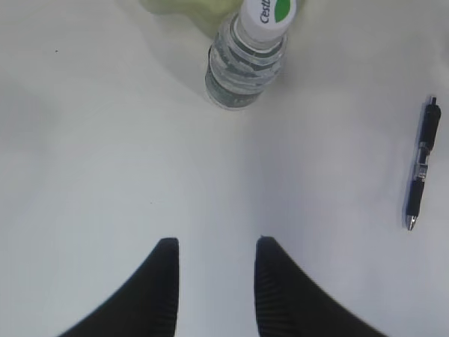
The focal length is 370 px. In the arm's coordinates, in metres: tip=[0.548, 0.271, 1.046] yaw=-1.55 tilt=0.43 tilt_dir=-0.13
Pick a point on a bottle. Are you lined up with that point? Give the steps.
Bottle: pixel (248, 48)
Spot straight below the gripper: (195, 214)
Offset right in the picture ≈ 0.031 m
Offset up in the picture ≈ 0.124 m
Picture right, in the arm's axes = (cos(yaw), sin(yaw)) = (cos(-1.55), sin(-1.55)) = (0.021, -1.000)
Picture up, in the arm's axes = (-sin(yaw), cos(yaw)) = (1.000, 0.021)
Move = offset right × picture right + offset up × picture up = 0.031 × (0.021, -1.000) + 0.124 × (1.000, 0.021) = (0.125, -0.028) m
New position = tip + move = (0.548, 0.271) + (0.125, -0.028) = (0.673, 0.243) m
Distance to move = √(0.125² + (-0.028)²) = 0.128 m
Lined up (within 0.02 m)? 0.128 ≥ 0.02, so no
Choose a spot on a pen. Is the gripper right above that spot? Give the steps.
Pen: pixel (432, 110)
Spot straight below the gripper: (195, 214)
Offset right in the picture ≈ 0.256 m
Offset up in the picture ≈ 0.116 m
Picture right, in the arm's axes = (cos(yaw), sin(yaw)) = (cos(-1.55), sin(-1.55)) = (0.021, -1.000)
Picture up, in the arm's axes = (-sin(yaw), cos(yaw)) = (1.000, 0.021)
Move = offset right × picture right + offset up × picture up = 0.256 × (0.021, -1.000) + 0.116 × (1.000, 0.021) = (0.121, -0.254) m
New position = tip + move = (0.548, 0.271) + (0.121, -0.254) = (0.669, 0.017) m
Distance to move = √(0.121² + (-0.254)²) = 0.281 m
Lined up (within 0.02 m)? 0.281 ≥ 0.02, so no
